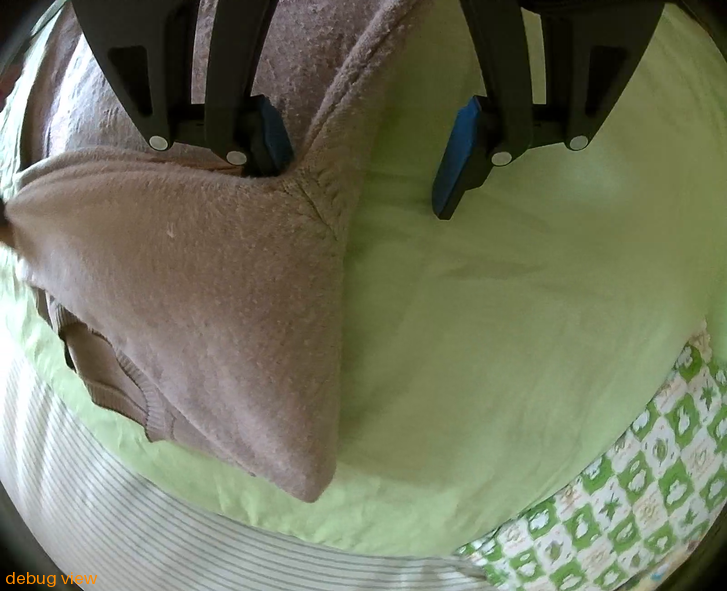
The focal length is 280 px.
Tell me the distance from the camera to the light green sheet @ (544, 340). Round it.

14 cm

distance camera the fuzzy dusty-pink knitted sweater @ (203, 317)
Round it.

11 cm

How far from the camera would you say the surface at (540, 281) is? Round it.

13 cm

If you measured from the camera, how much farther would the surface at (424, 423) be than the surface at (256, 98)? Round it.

10 cm

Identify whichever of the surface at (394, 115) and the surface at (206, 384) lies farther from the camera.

the surface at (206, 384)

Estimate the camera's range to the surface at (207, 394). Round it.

13 cm

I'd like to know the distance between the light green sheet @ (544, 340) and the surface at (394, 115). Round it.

14 cm

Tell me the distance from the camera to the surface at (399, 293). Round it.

13 cm

